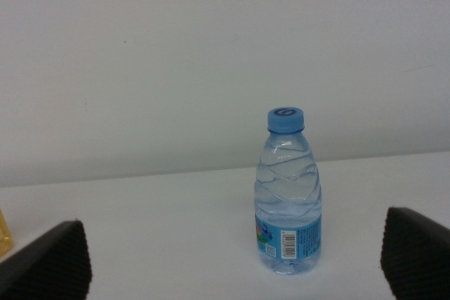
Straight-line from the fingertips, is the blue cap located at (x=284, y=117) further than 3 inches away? Yes.
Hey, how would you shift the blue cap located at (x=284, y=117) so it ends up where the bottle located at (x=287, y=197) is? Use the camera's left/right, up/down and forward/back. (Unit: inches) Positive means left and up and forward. [-0.2, -2.7, +0.7]
